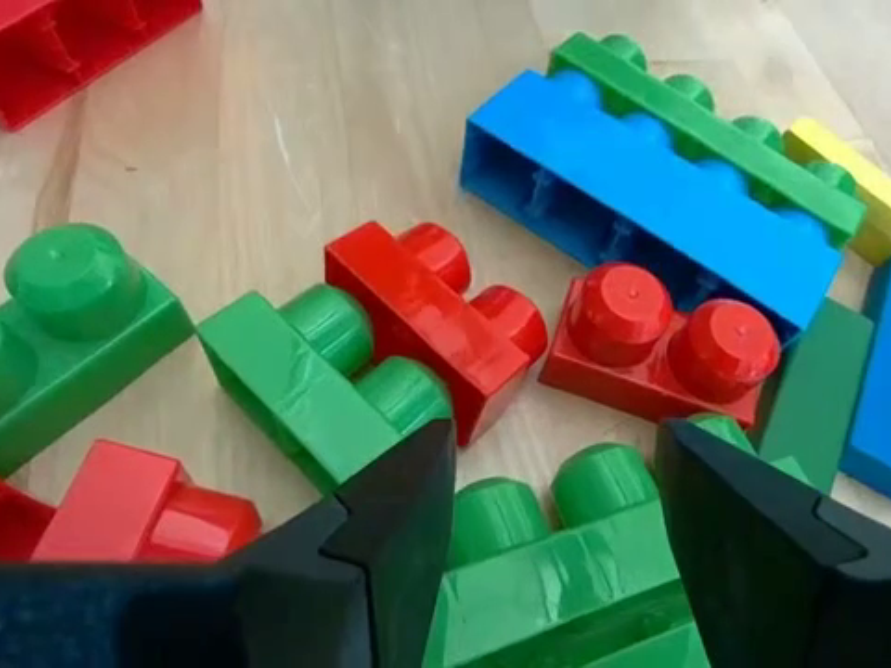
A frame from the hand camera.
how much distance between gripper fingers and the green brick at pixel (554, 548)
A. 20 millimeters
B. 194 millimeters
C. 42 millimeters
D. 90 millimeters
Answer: C.
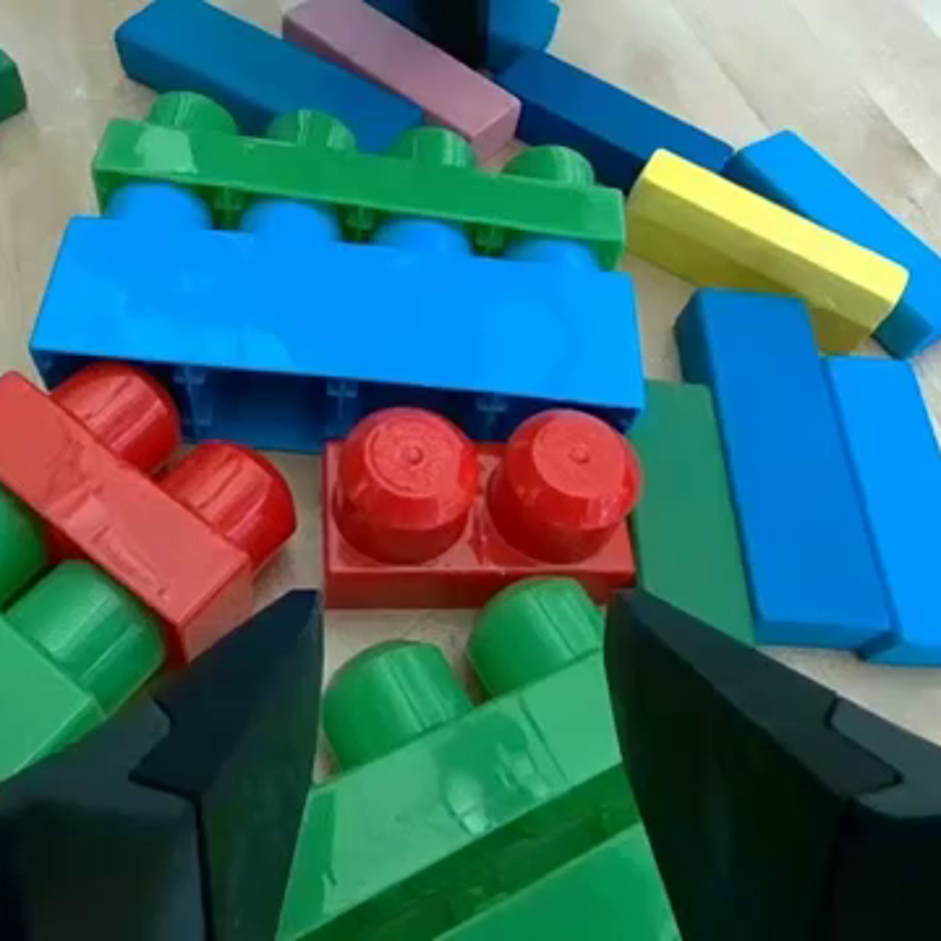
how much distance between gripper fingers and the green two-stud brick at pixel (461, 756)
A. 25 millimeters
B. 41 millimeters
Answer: B.
